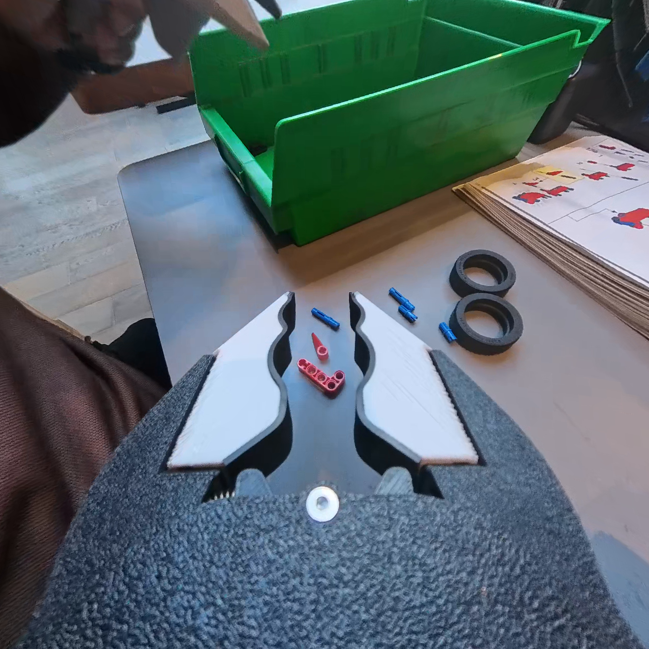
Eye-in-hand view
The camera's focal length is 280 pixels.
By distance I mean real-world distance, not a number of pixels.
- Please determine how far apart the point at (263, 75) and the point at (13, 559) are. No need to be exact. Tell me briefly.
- Around 16 inches, point to point.
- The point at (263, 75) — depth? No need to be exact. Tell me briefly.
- Approximately 12 inches.
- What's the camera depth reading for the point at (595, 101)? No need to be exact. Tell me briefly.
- 12 inches.
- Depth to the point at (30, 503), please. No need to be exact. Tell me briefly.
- Its depth is about 6 inches.
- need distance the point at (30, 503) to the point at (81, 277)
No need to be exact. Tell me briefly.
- It comes to 57 inches.
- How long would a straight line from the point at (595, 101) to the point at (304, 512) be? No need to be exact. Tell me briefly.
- That's roughly 19 inches.
